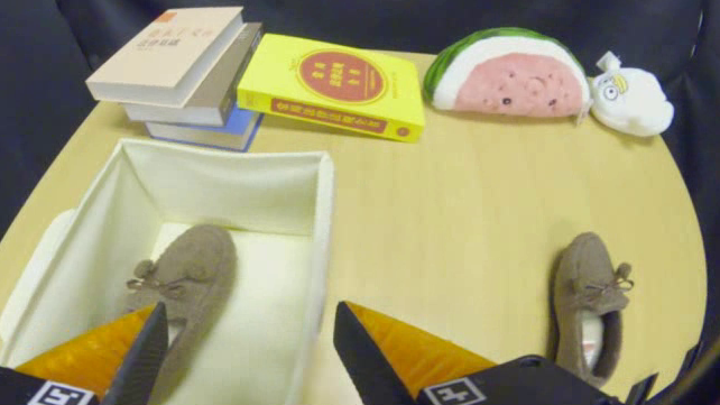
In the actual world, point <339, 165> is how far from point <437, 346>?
38.6 cm.
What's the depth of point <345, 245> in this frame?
40.9 cm.
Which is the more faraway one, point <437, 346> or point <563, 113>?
Point <563, 113>.
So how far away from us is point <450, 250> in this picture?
41.3 cm.
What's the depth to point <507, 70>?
49.6 cm.
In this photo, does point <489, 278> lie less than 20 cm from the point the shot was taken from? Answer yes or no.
No.
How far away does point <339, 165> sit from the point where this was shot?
48.4 cm.
